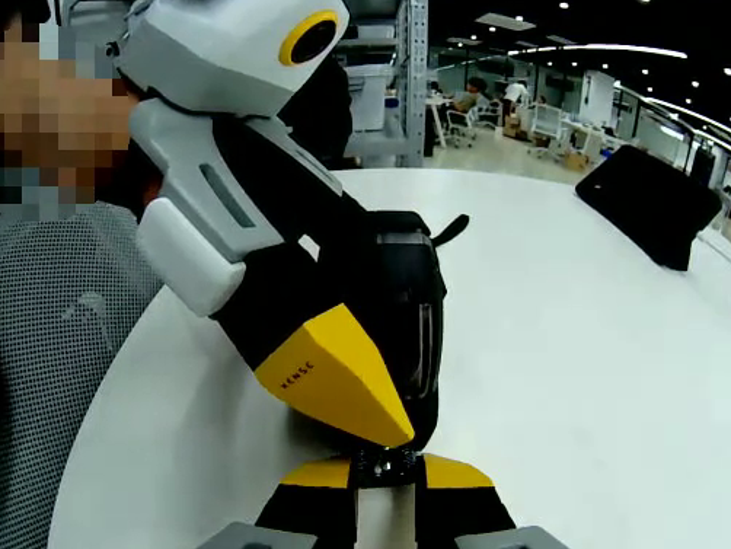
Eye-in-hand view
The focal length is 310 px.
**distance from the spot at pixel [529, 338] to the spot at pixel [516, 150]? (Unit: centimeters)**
441.1 cm

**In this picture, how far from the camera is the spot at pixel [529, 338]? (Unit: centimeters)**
17.8 cm

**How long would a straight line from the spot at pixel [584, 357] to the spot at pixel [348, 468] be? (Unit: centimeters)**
16.9 cm

